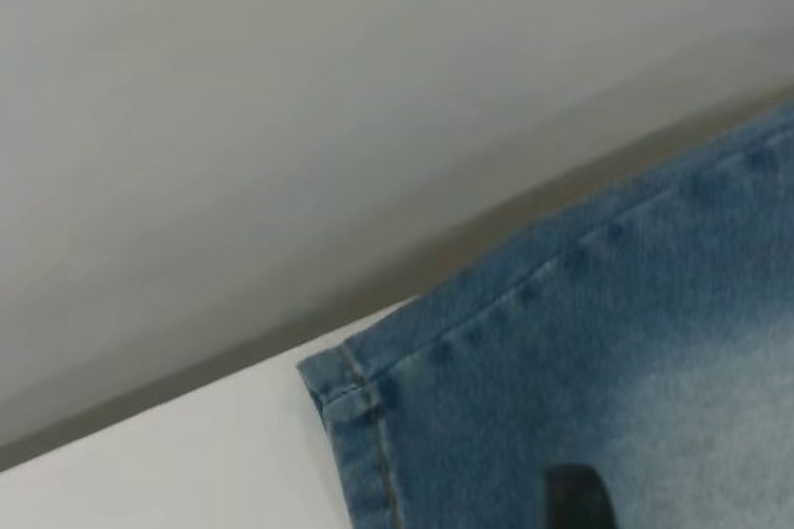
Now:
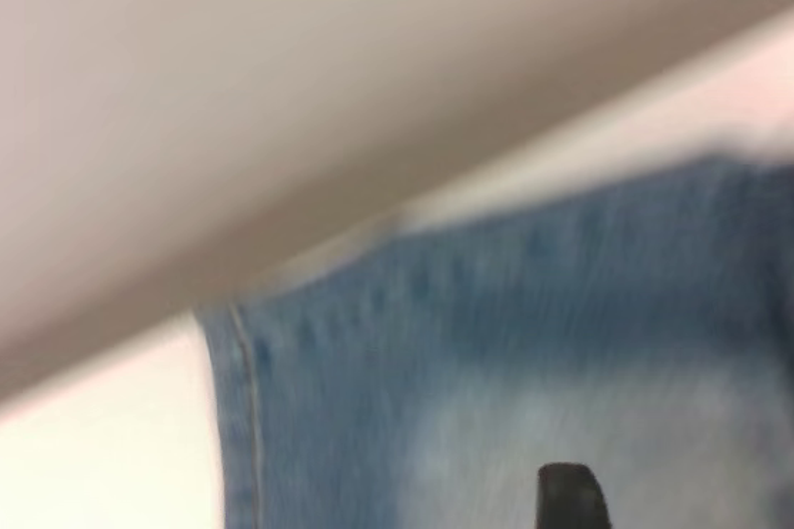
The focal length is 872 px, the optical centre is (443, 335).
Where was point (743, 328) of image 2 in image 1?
out of view
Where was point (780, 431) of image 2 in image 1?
out of view
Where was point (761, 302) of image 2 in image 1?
out of view
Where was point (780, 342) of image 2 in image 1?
out of view
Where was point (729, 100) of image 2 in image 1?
out of view
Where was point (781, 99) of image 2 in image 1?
out of view
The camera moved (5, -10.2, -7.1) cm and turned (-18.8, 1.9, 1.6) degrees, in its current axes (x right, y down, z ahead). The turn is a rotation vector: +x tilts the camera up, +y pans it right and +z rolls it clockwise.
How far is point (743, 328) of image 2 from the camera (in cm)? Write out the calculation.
In image 1: out of view, so can't triangulate
Depth by eye ≈ 34.1 cm
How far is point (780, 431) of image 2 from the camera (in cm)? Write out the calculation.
In image 1: out of view, so can't triangulate
Depth by eye ≈ 33.7 cm
